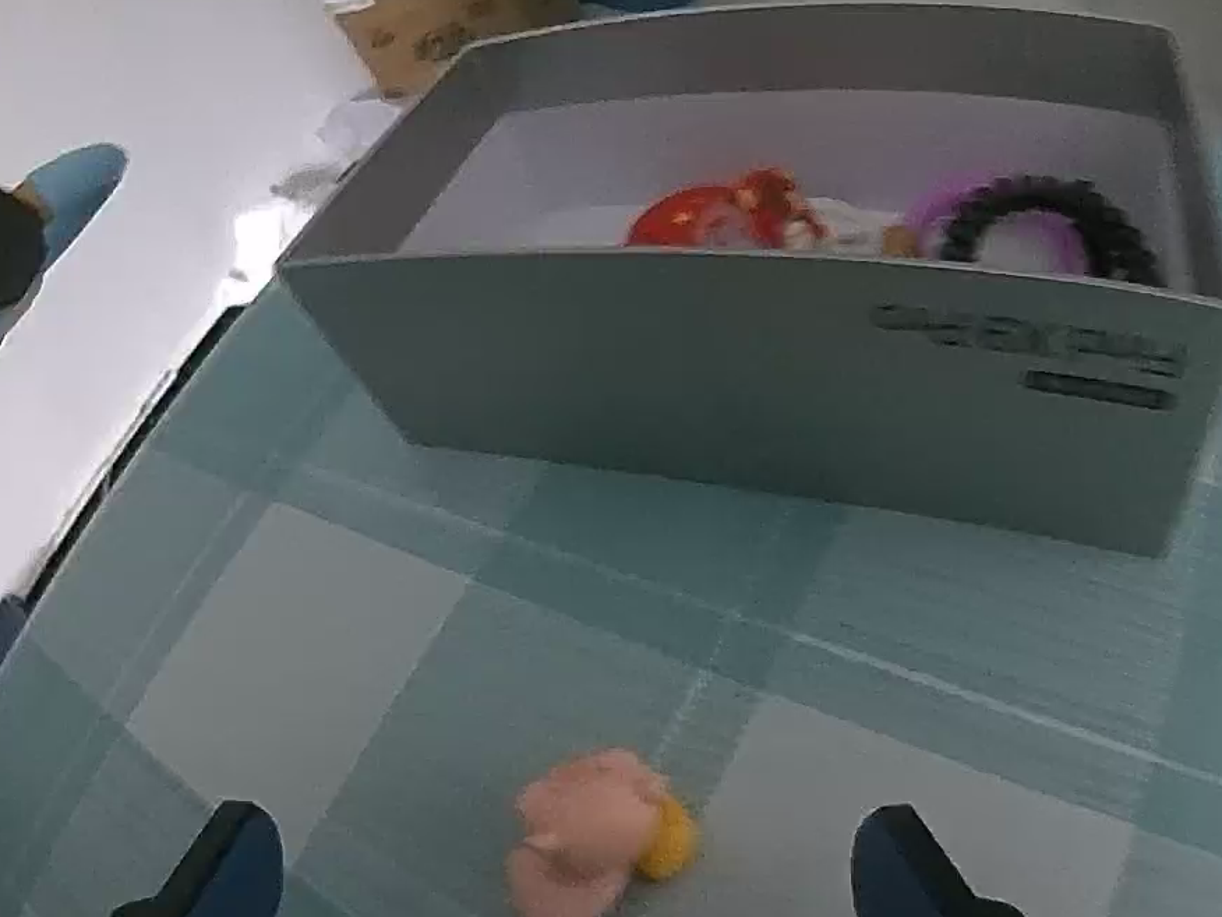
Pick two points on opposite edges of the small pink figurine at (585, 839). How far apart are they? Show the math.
Actual size ≈ 2.3 cm
Edge pixels: (546, 775), (620, 895)
Size in the image = √((620 - 546)² + (895 - 775)²) = 141 px
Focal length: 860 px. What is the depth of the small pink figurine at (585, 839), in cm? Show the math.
Depth = focal length × actual size / size in the image = 860 × 2.3 / 141 = 14.0 cm
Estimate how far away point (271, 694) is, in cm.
19.4
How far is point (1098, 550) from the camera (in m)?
0.140
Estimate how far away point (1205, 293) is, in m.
0.103
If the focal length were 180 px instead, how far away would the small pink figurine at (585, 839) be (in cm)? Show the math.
Depth = focal length × actual size / size in the image = 180 × 2.3 / 141 = 2.9 cm
